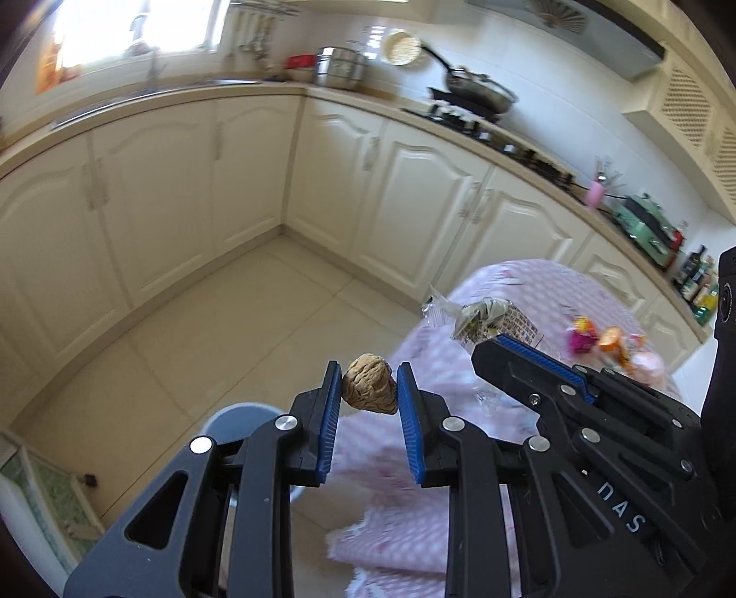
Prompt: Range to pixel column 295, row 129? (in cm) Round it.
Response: It's roughly 103 centimeters from the lens.

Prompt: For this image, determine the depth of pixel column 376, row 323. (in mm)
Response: Close to 1183 millimeters.

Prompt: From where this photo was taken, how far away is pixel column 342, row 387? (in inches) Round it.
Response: It's 4 inches away.

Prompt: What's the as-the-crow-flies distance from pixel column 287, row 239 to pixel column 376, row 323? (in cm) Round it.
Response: Just about 66 centimeters.

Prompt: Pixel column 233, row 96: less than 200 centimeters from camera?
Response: Yes.

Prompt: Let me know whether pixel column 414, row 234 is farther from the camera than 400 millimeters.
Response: Yes.

